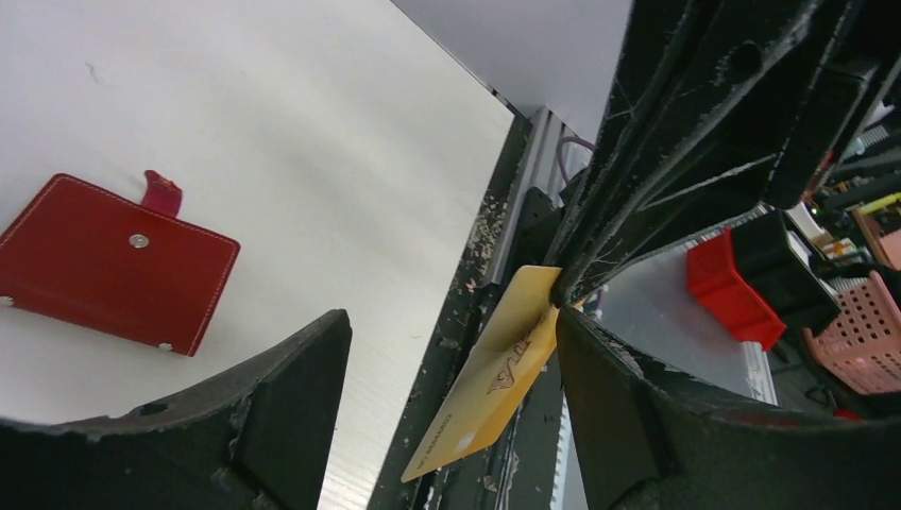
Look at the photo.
Printing this photo line by line beginning at the top, would the gold card near (514, 347) start printing later than the wallet? yes
In the picture, if the gold card near (514, 347) slid a little to the left, would the sideways gap between the gold card near (514, 347) and the wallet widen? no
To grab the wallet from the side while staying clear of the gold card near (514, 347), approach from its right or left side, camera's view? left
If you pan a magnifier downward starting at the photo's top edge, which of the wallet or the gold card near (514, 347) does it pass over first? the wallet
